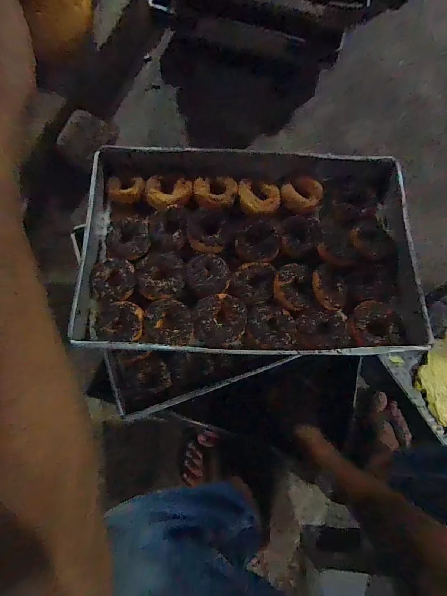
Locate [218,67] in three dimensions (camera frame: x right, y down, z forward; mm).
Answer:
(-15, -731, 961)

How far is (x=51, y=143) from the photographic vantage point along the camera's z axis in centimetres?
77.3

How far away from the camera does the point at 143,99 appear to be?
1002 mm

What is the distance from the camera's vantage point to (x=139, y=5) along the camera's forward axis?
96.3 centimetres

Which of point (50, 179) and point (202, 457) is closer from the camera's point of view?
point (202, 457)

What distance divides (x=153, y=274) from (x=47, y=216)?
43.7 cm

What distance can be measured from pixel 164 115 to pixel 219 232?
637mm

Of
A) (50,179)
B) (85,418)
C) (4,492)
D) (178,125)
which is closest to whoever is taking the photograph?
(4,492)

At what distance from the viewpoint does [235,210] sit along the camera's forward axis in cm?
60.7

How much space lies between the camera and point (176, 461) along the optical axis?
2.070 ft

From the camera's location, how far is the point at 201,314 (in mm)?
529

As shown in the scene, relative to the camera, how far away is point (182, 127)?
0.965 meters

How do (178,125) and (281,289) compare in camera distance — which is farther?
(178,125)

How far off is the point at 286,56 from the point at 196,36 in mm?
318

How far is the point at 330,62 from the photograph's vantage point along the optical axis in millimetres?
954

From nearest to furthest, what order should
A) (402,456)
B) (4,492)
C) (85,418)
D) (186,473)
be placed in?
(4,492)
(85,418)
(402,456)
(186,473)

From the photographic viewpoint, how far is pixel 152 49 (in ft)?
3.342

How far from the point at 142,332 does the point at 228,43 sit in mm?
979

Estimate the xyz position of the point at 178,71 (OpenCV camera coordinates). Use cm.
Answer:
(-14.6, -74.4, 99.5)

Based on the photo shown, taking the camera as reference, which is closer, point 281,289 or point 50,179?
point 281,289

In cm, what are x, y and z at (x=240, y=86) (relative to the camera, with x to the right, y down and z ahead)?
(5.5, -65.8, 94.3)

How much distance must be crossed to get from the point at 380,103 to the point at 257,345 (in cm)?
102.3

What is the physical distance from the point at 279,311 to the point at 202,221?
0.770ft
